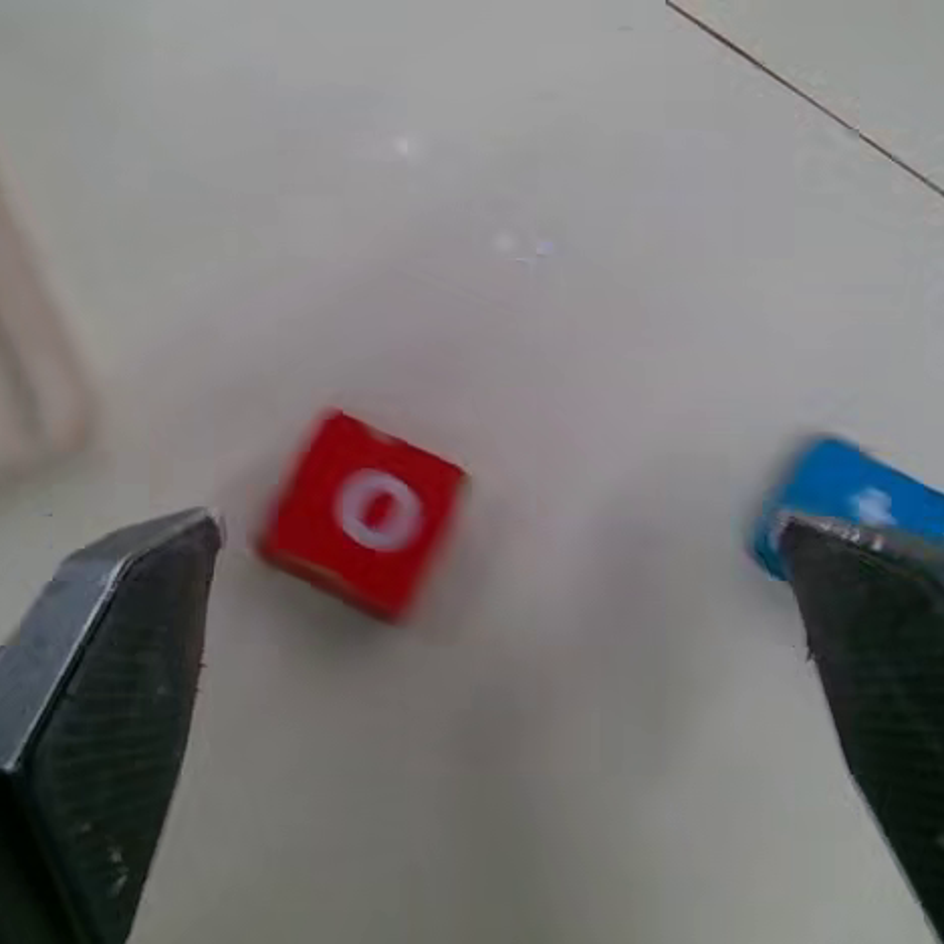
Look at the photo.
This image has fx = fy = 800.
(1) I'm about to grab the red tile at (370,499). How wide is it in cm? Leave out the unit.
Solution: 2.9
